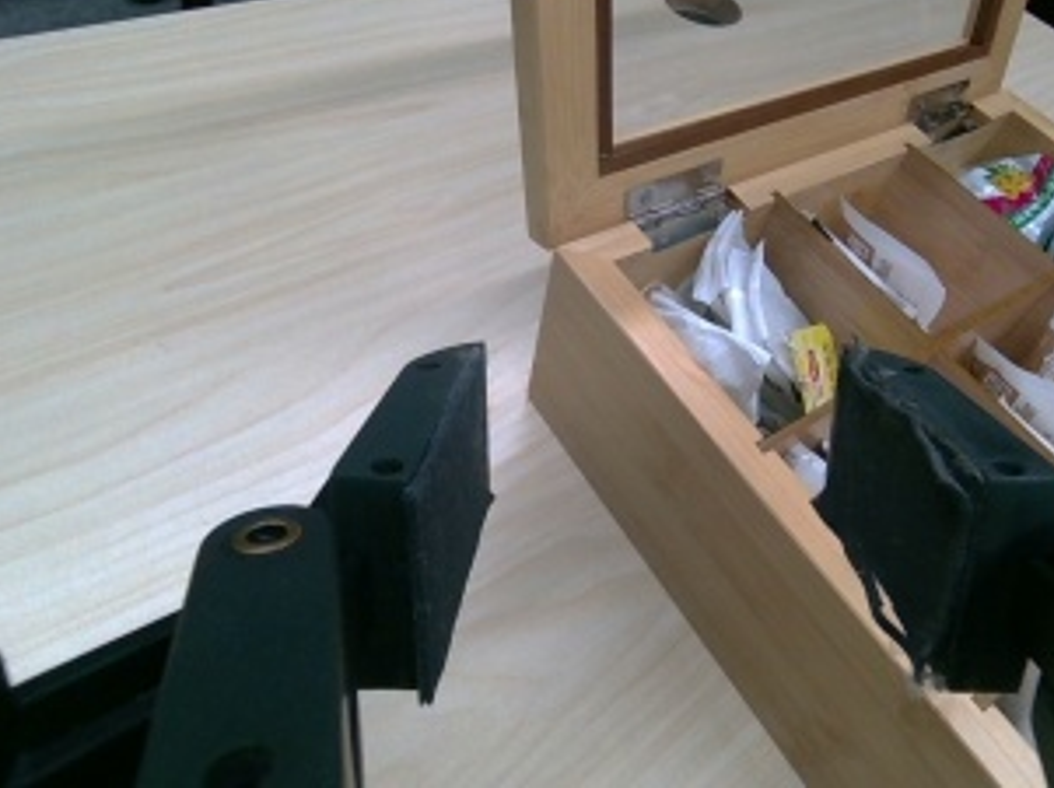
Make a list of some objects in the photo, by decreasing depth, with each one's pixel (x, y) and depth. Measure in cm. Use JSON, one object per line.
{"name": "white paper packet", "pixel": [908, 278], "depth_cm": 25.8}
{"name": "yellow tea packet", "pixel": [814, 351], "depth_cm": 22.3}
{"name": "white paper packet", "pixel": [723, 267], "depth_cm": 22.2}
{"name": "white paper packet", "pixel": [768, 306], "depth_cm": 22.1}
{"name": "white paper packet", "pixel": [737, 365], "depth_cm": 20.2}

